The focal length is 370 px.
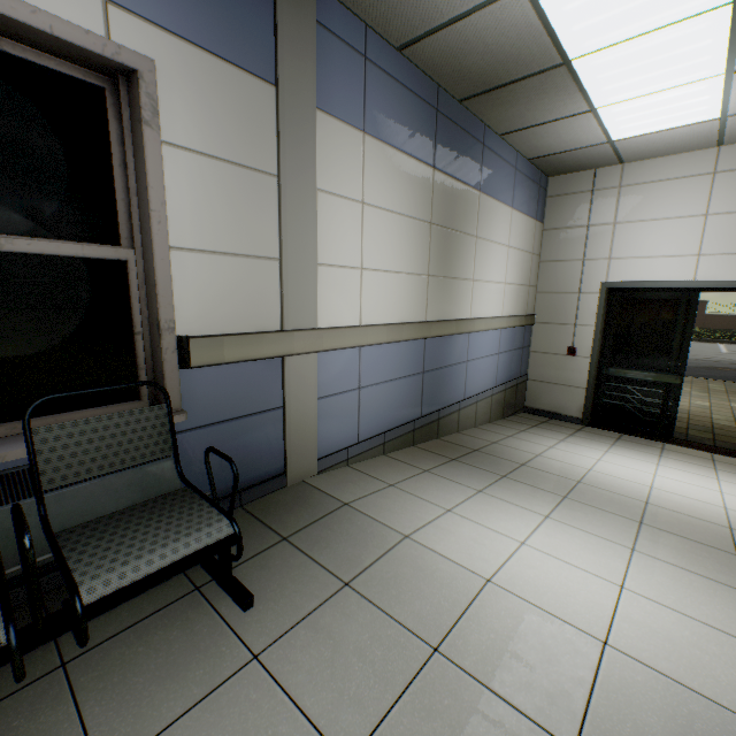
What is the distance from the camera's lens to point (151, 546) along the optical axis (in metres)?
1.34

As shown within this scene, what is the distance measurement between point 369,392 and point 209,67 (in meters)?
2.41

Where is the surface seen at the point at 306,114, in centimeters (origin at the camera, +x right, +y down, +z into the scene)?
(-39, -163, 236)

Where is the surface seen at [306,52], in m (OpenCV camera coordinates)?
(-0.38, -1.97, 2.30)

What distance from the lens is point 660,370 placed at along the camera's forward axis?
5.43 m

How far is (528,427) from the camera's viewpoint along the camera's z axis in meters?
5.42

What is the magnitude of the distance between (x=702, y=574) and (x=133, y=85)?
12.8 ft

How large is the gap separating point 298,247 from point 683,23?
122 inches

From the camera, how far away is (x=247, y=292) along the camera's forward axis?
227cm

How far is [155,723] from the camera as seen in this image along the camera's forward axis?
3.93 ft

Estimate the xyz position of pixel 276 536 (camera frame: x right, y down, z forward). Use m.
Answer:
(-0.53, 0.98, 2.14)

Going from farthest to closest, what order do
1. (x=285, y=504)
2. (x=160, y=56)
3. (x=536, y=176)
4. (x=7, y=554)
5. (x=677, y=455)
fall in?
(x=536, y=176) → (x=677, y=455) → (x=285, y=504) → (x=160, y=56) → (x=7, y=554)

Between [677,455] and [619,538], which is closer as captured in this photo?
[619,538]

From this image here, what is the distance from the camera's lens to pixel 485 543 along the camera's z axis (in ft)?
7.14

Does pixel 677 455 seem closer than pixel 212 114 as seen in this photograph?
No

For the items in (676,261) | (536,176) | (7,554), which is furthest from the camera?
(536,176)

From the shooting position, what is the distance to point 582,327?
19.1ft

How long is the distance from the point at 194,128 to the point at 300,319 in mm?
1195

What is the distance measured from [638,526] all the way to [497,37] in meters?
3.70

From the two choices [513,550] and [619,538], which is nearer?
[513,550]

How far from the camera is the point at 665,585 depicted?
194 cm

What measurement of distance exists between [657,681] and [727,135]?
569cm

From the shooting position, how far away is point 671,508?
9.72 feet
